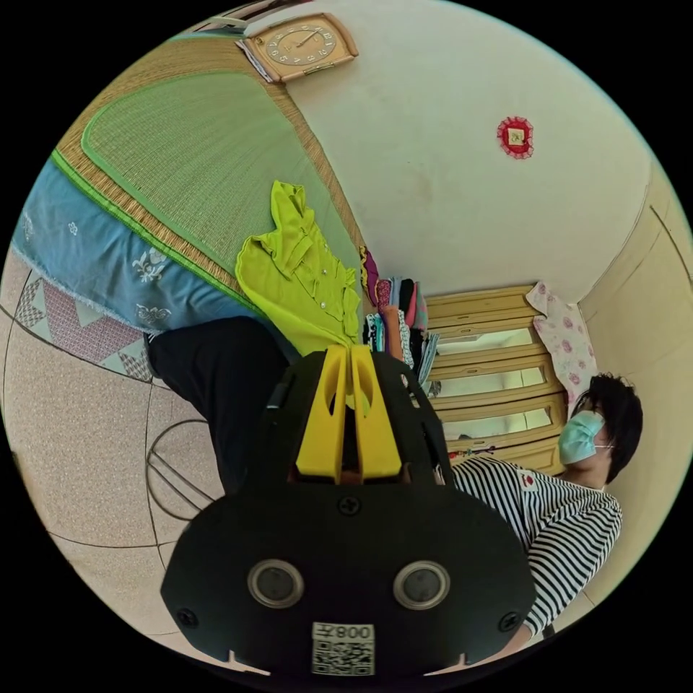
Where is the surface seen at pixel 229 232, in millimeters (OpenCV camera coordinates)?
(-252, -254, 343)

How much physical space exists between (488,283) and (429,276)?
0.755 metres

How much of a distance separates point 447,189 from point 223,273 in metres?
1.509

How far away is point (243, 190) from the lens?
37.5 centimetres

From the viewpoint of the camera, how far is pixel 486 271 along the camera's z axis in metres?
1.762

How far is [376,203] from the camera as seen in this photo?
122.2 cm

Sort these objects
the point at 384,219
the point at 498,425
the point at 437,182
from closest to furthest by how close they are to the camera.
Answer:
1. the point at 437,182
2. the point at 384,219
3. the point at 498,425

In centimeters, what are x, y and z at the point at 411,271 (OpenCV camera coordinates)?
(62.4, -81.7, 190.8)

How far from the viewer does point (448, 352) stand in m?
2.080

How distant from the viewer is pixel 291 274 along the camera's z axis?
54.6 cm

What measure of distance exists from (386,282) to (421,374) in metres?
0.882

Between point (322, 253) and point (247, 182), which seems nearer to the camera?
point (247, 182)

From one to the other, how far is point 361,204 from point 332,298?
0.966m

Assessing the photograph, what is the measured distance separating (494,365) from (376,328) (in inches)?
58.31

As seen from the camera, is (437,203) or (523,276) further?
(523,276)

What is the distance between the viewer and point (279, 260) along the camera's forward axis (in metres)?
0.494

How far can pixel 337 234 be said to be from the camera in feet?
3.315

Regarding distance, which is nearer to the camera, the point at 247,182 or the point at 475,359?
the point at 247,182

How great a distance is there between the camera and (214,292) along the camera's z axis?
33.6cm

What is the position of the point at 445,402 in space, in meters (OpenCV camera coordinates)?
(0.997, 0.510, 1.933)

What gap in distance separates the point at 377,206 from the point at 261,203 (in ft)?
3.682

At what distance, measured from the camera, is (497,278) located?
6.004 ft

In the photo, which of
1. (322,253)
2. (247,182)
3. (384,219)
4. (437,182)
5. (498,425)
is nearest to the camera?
(247,182)
